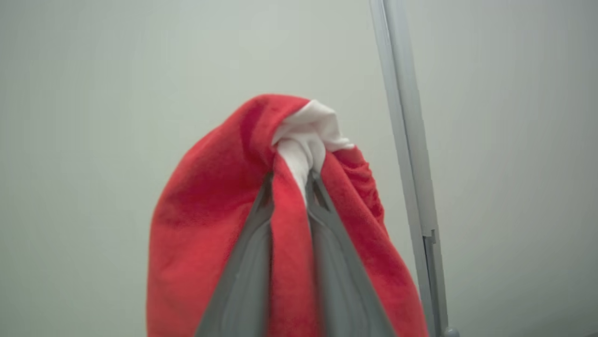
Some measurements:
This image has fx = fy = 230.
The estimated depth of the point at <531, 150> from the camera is 52.3 centimetres.
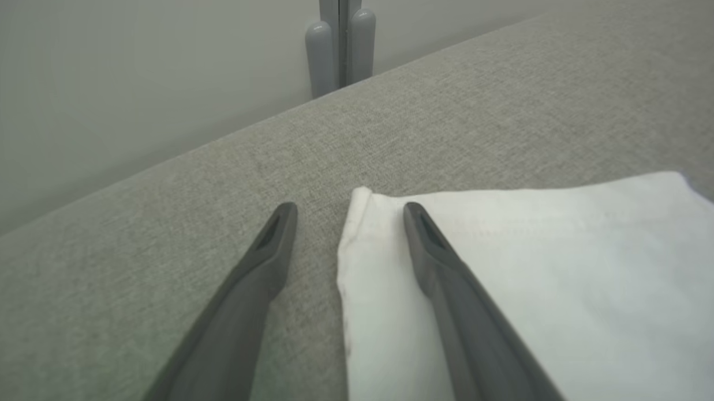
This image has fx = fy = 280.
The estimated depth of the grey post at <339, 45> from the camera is 38.4 centimetres.
